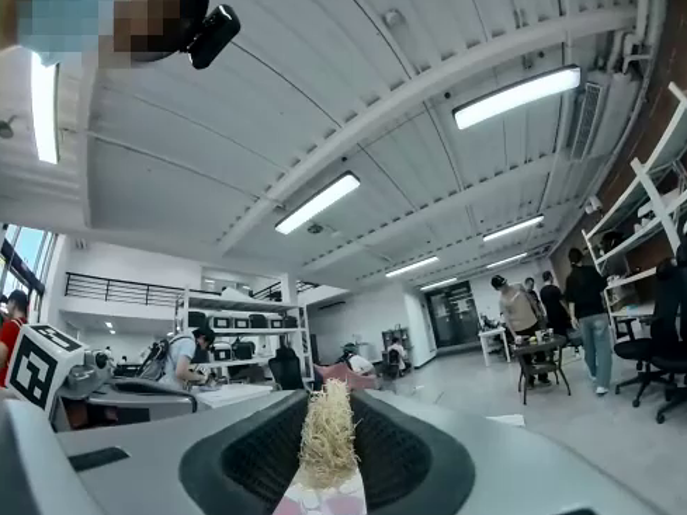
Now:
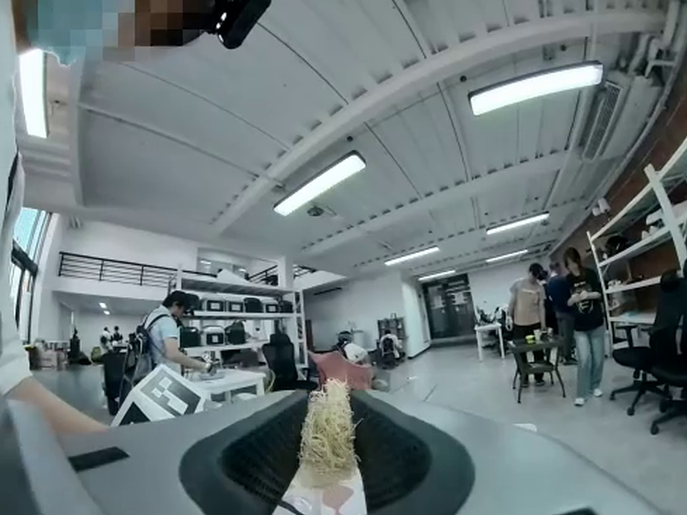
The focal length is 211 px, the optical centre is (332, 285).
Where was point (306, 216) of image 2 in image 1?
[307, 234]
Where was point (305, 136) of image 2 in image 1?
[302, 159]
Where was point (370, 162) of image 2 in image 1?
[364, 180]
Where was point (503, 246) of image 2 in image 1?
[502, 251]
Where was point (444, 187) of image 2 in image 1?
[438, 198]
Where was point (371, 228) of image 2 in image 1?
[370, 241]
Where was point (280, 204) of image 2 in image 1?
[281, 223]
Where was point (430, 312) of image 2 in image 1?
[434, 321]
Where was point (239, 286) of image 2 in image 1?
[244, 303]
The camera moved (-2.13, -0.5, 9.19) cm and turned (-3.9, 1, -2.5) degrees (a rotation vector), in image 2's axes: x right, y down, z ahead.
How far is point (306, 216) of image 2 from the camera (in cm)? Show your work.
Match in image 1: (307, 234)
Lens distortion: small
Corrected for the turn = (307, 234) rotated by (3.9, -1, 2.5) degrees = (305, 217)
Disparity in x = 305 - 306 = -1 px, too small to triangulate
Estimated depth ≈ 329.6 cm
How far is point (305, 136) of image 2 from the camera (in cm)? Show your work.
Match in image 1: (302, 159)
Lens distortion: too large to triangulate
Estimated depth ≈ 178.8 cm
